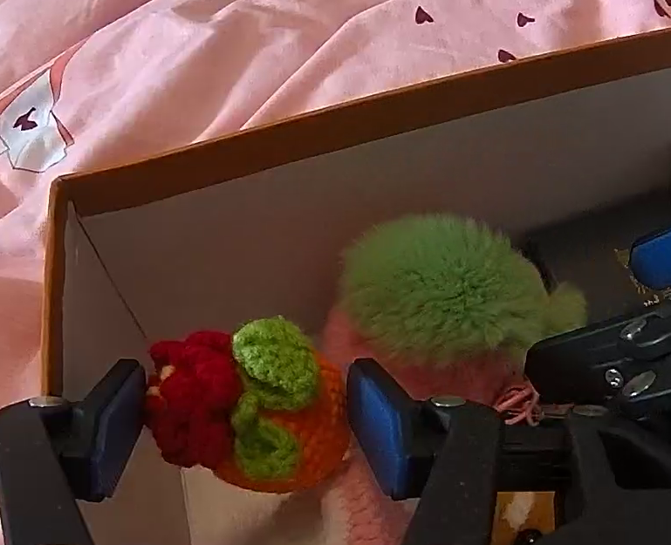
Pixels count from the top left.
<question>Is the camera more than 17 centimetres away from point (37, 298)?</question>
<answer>yes</answer>
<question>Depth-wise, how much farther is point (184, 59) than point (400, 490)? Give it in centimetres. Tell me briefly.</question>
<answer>Approximately 25.1 centimetres.</answer>
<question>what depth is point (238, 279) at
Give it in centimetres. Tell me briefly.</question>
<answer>Somewhere near 22.9 centimetres.</answer>
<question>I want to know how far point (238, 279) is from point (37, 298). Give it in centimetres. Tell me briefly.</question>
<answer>Roughly 11.2 centimetres.</answer>
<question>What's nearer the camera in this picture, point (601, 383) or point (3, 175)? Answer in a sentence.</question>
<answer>That's point (601, 383).</answer>
